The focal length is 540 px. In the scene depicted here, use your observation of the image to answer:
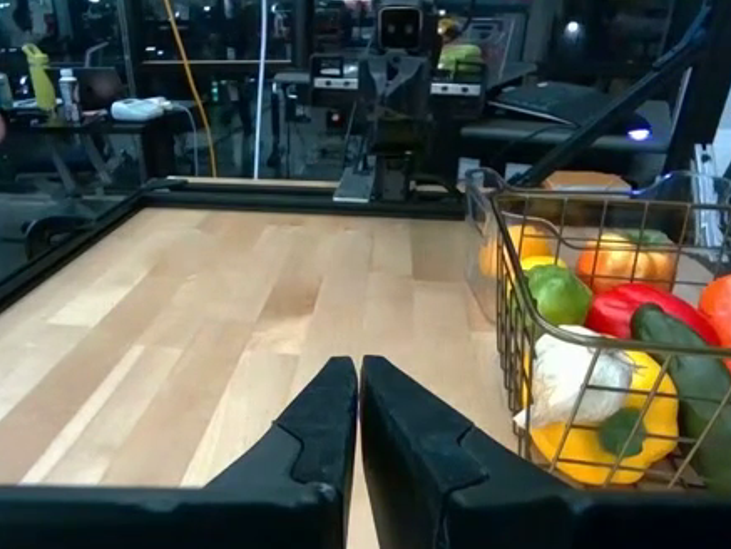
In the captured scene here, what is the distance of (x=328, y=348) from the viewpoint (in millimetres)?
428

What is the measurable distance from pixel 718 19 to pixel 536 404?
0.586 m

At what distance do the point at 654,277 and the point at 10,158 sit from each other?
3217 millimetres

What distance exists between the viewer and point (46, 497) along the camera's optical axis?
0.107 feet

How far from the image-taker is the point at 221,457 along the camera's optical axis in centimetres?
30.6

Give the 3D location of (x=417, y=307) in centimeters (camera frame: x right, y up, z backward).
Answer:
(4.6, -3.0, -50.3)

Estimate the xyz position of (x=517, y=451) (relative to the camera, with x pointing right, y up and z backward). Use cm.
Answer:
(9.1, -10.7, -33.5)

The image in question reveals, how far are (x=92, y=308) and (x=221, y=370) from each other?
0.170 m

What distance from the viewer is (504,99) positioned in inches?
43.95

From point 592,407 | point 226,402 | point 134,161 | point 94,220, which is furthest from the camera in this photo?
point 134,161

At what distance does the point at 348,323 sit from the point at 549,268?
0.555 ft

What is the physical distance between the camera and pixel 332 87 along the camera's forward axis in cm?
58.6

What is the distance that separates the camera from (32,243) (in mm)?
581

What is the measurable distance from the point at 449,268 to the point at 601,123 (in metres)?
0.291

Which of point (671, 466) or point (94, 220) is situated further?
point (94, 220)

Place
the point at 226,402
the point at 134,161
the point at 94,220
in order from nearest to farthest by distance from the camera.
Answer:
the point at 226,402 → the point at 94,220 → the point at 134,161

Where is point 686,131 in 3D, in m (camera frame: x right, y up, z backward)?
(0.384, 0.172, -0.695)

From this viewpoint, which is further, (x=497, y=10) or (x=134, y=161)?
(x=134, y=161)

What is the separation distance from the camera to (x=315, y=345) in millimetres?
430

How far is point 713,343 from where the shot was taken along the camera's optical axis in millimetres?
351

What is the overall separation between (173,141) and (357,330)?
184.3 centimetres

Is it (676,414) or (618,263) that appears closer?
(676,414)

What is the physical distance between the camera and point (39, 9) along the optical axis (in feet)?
8.938
